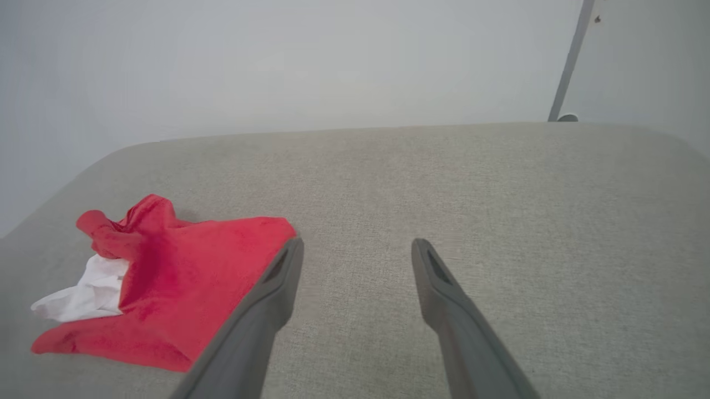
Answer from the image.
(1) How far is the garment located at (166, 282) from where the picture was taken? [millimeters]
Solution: Approx. 233 millimeters.
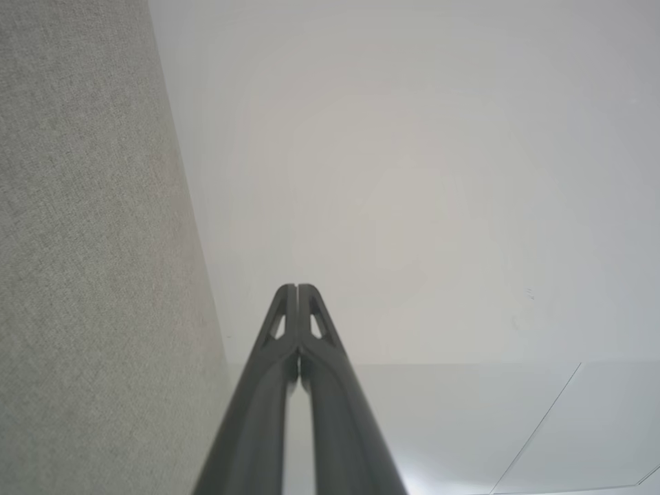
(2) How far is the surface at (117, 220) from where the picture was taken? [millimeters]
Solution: Approx. 227 millimeters.
